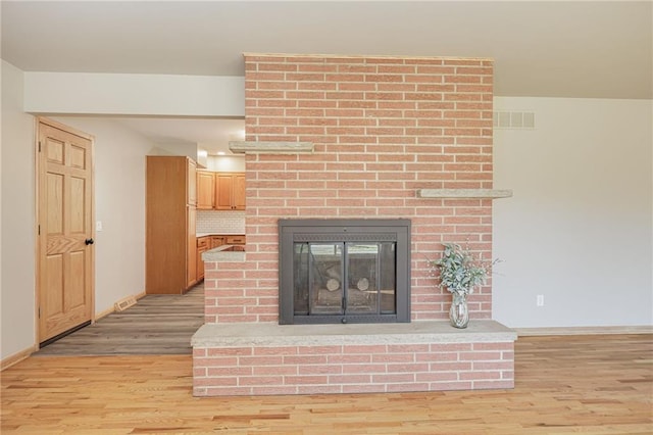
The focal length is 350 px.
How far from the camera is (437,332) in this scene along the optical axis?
2432mm

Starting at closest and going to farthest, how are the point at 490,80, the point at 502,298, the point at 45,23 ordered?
the point at 45,23
the point at 490,80
the point at 502,298

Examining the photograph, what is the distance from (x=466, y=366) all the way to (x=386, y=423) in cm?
75

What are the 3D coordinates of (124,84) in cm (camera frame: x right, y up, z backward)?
(-172, 114, -303)

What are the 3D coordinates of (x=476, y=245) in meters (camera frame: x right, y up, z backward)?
(1.15, -0.21, -2.71)

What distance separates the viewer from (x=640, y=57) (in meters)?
2.70

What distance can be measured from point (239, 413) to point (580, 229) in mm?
3612

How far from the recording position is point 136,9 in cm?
206

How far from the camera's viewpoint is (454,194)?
2572 mm

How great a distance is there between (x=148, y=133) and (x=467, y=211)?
4610 mm

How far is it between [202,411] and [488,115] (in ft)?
9.41

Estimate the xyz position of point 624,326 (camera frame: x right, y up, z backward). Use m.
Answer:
(3.08, -1.12, -3.66)

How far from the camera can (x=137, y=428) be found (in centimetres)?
202

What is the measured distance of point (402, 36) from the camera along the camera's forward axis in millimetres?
2367

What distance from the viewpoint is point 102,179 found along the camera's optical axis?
4.30 m

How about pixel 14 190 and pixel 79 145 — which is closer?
pixel 14 190

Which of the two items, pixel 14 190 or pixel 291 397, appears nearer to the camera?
pixel 291 397

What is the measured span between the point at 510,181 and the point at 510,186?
0.05 m

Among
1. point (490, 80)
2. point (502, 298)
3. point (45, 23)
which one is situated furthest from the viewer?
point (502, 298)

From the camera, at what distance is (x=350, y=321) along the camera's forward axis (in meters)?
2.62

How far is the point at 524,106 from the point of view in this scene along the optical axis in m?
3.58

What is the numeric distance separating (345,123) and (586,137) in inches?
106
